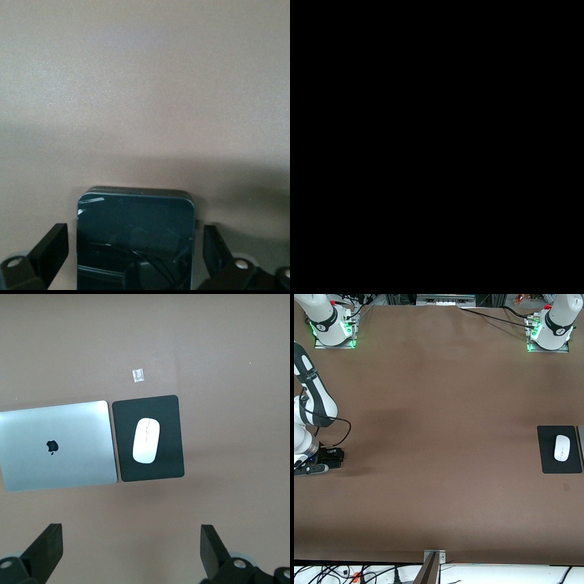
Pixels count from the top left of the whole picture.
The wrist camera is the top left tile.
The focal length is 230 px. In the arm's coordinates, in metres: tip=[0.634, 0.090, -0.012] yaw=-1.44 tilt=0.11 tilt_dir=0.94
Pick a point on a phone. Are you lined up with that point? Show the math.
Phone: pixel (135, 238)
Going straight down, the gripper lands at: (137, 231)
Offset right in the picture ≈ 0.002 m
Offset up in the picture ≈ 0.006 m (as if seen from straight overhead; perspective puts the point's pixel below the landing spot)
Picture right, in the arm's axes = (cos(yaw), sin(yaw)) = (cos(-1.44), sin(-1.44)) = (0.130, -0.991)
Picture up, in the arm's axes = (-sin(yaw), cos(yaw)) = (0.991, 0.130)
Move = offset right * picture right + offset up * picture up = 0.002 * (0.130, -0.991) + 0.006 * (0.991, 0.130) = (0.006, -0.001) m
Target = tip + move = (0.634, 0.090) + (0.006, -0.001) = (0.640, 0.089) m
Length of the move = sqrt(0.006^2 + (-0.001)^2) = 0.006 m
Lined up (within 0.02 m)? 0.006 < 0.02, so yes
